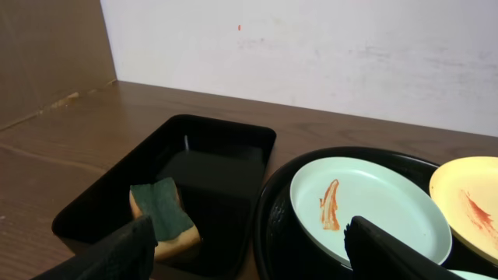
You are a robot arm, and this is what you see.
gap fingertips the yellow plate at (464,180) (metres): 0.414
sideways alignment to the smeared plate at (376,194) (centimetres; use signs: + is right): 17.9
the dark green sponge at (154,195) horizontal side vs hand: left
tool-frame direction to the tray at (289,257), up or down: down
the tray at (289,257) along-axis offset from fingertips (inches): 4.5
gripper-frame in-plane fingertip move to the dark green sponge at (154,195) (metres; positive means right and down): -0.114, 0.118
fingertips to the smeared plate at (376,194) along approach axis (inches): 8.6
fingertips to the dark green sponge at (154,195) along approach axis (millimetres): 168
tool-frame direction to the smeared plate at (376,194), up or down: down
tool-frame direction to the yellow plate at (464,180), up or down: down
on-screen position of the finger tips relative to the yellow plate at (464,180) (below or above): below
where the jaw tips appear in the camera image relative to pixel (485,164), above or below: below
